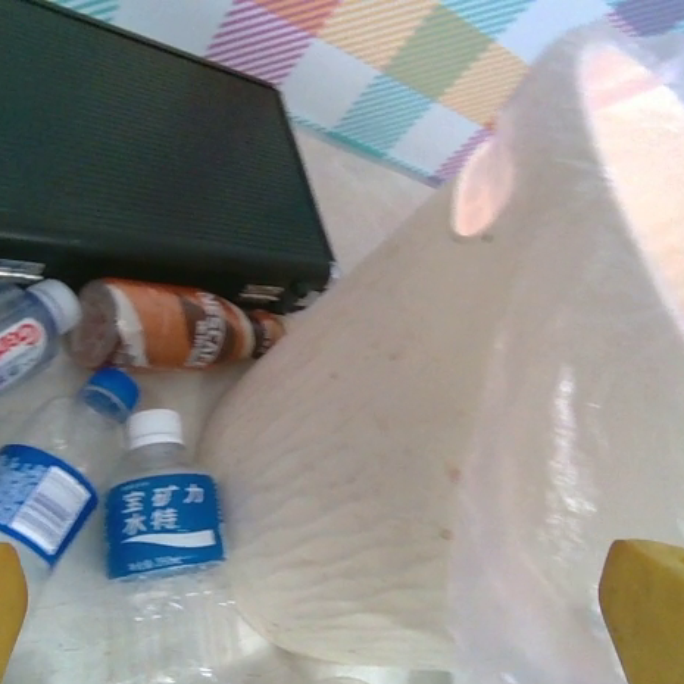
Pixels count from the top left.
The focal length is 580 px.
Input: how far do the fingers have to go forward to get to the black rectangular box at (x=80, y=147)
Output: 30.2cm
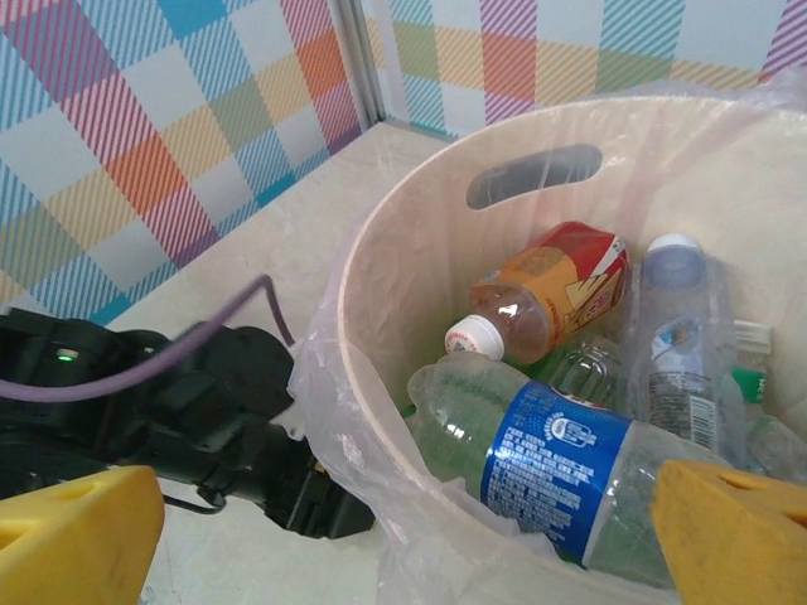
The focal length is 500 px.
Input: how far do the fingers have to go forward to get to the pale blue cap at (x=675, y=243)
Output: 22.9cm
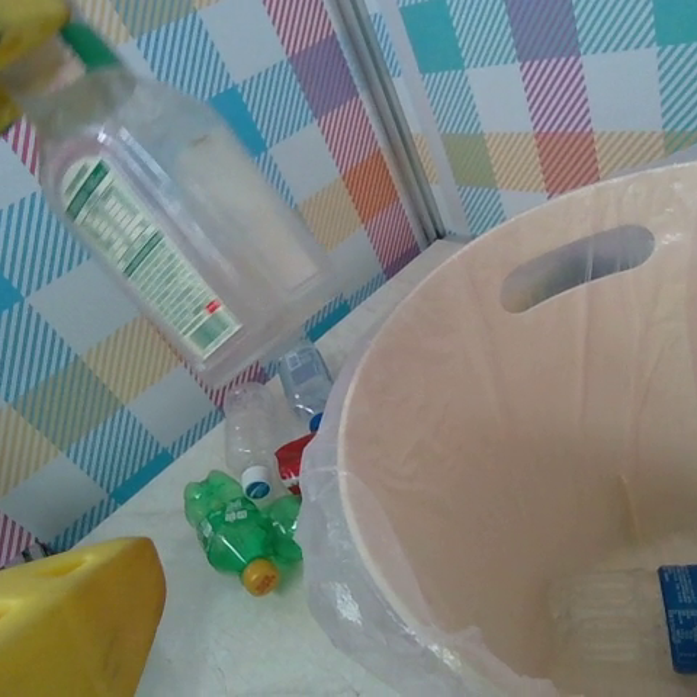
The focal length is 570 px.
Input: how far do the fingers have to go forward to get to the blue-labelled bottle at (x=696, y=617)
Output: 16.6cm
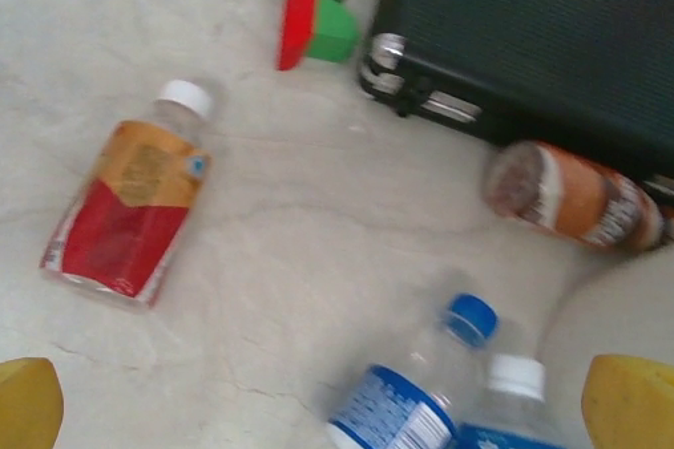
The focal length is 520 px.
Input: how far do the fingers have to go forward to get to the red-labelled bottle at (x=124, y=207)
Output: 16.4cm
